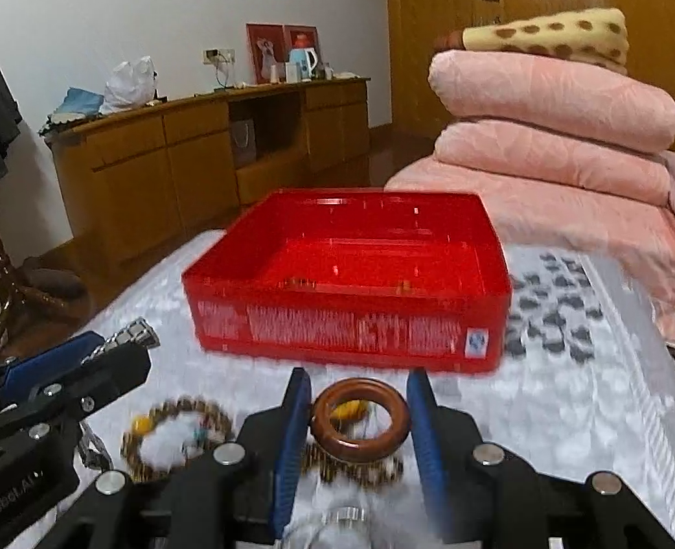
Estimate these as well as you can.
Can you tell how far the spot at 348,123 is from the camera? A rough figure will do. 267 centimetres
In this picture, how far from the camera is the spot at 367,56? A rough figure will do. 342 centimetres
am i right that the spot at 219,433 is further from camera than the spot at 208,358 No
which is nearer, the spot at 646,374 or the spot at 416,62 The spot at 646,374
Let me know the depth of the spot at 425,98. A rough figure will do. 368 centimetres
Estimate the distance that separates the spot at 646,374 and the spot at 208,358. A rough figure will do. 36 centimetres
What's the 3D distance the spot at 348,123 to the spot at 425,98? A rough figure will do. 147 centimetres
